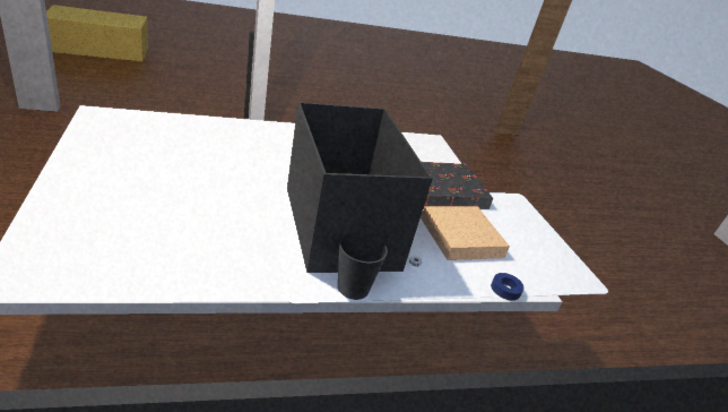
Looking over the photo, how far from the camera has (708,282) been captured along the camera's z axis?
241.7 centimetres

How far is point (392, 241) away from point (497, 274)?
0.243 meters

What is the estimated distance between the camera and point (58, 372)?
1.355 metres

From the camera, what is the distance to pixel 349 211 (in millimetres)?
903

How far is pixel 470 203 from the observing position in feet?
4.182

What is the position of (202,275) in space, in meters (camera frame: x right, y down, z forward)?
(-0.292, 0.126, 0.901)

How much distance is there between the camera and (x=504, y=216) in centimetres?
128.8

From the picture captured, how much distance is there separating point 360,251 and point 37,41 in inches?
89.37

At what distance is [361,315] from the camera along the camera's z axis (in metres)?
1.782

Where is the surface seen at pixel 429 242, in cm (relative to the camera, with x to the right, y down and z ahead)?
(14.4, 8.2, 112.7)

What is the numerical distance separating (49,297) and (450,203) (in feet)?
2.870

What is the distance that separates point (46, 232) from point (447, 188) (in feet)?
2.897

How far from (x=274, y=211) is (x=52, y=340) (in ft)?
2.879

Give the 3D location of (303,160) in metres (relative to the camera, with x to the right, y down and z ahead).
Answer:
(-0.121, -0.092, 1.011)

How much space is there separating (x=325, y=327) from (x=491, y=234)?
77.9 centimetres

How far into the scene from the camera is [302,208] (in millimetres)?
1013

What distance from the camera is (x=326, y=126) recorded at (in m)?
1.126

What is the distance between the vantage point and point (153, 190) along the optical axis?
1.087 meters
